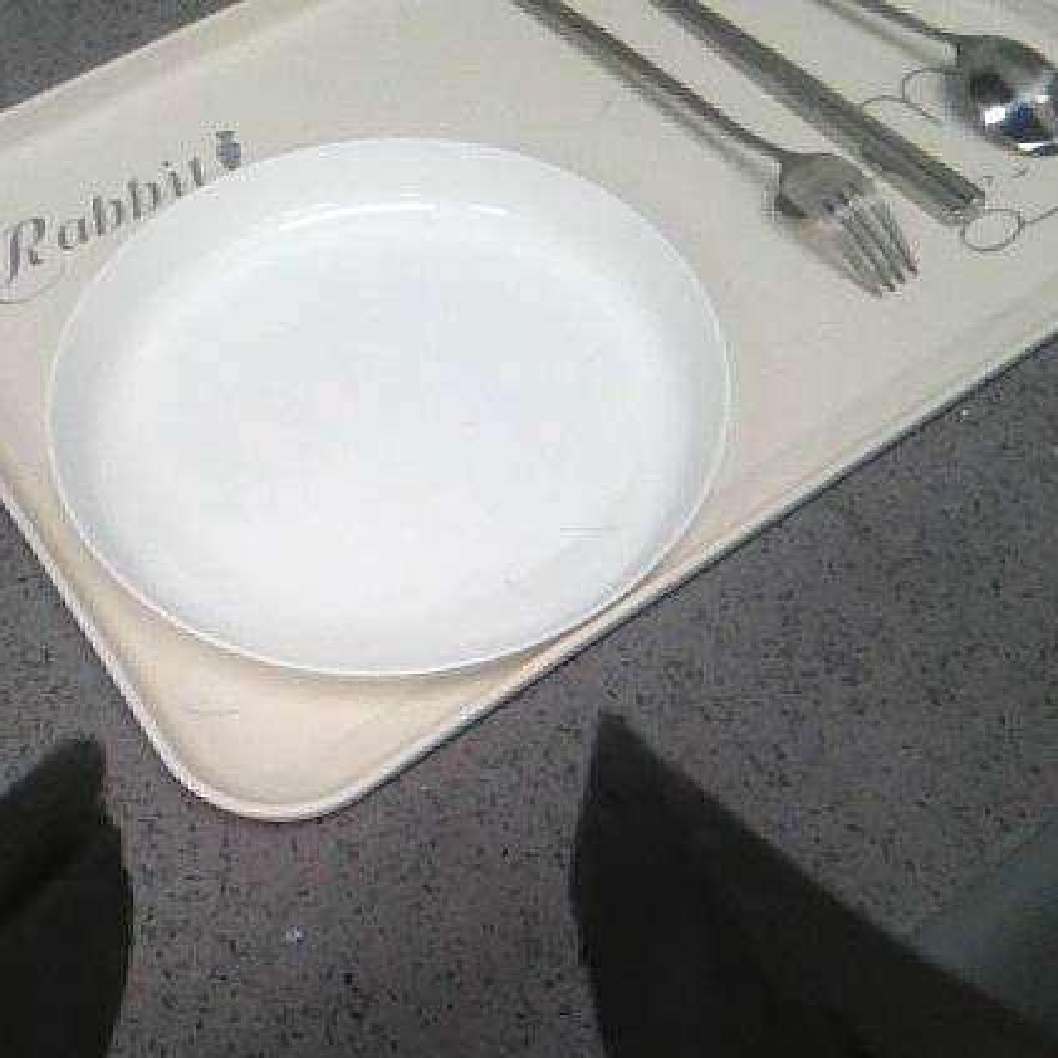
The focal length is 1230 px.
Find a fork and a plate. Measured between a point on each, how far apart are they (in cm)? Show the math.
Fork: at (825, 189), depth: about 36.8 cm
Plate: at (390, 400), depth: about 35.3 cm
Offset in the image plane: about 14.4 cm
Depth offset = 36.8 - 35.3 = 1.5 cm
Straight-line distance = sqrt(offset in the image plane^2 + depth offset^2) = sqrt(14.4^2 + 1.5^2) = 14.5 cm
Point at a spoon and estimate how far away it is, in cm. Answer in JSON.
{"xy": [1016, 94], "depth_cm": 39.4}
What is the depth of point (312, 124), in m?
0.421
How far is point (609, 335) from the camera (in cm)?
35.8
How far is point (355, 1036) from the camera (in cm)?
26.6
